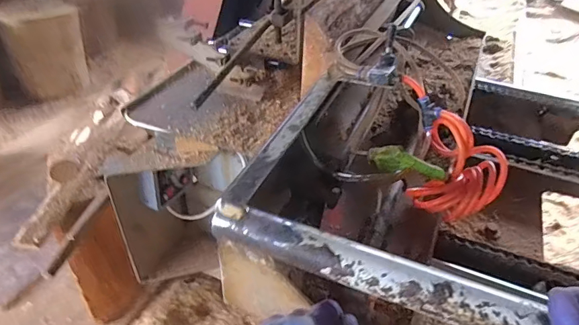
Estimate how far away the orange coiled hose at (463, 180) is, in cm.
75.4
